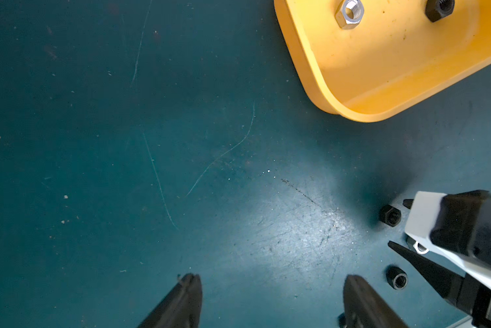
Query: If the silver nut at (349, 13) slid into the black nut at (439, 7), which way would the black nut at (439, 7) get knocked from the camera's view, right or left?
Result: Right.
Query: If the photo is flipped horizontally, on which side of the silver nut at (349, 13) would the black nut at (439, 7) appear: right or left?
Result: Left.
